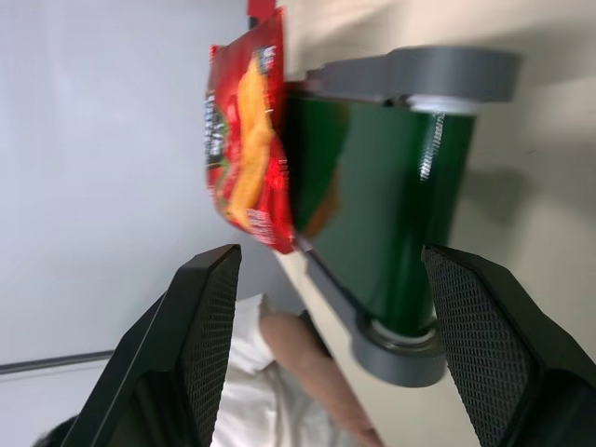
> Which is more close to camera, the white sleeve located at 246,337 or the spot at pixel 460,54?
The spot at pixel 460,54.
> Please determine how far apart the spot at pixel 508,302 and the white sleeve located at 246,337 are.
Approx. 25.5in.
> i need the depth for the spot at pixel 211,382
Approx. 2.9in.
